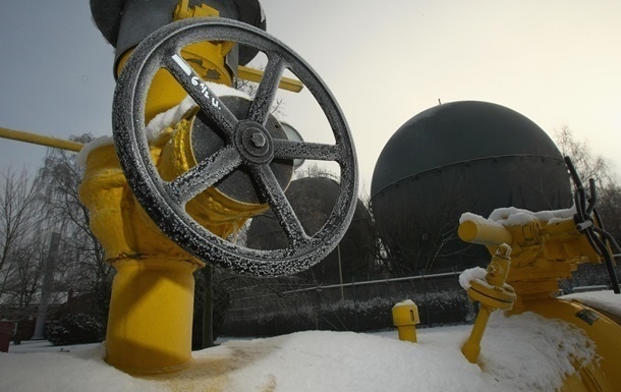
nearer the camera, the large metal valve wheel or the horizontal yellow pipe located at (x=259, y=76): the large metal valve wheel
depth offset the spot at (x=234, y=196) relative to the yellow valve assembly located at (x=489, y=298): -38 cm
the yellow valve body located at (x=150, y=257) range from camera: 104 cm
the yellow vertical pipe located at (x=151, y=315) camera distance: 102 cm
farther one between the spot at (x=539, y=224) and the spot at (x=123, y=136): the spot at (x=539, y=224)
